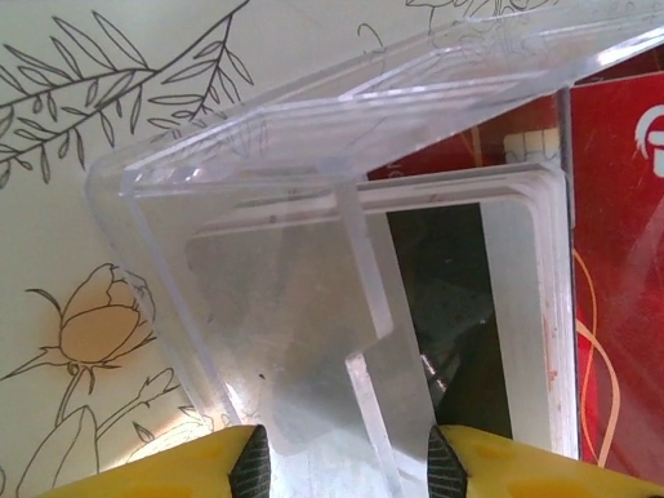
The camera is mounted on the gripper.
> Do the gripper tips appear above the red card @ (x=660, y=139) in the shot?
No.
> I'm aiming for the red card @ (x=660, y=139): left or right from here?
Right.
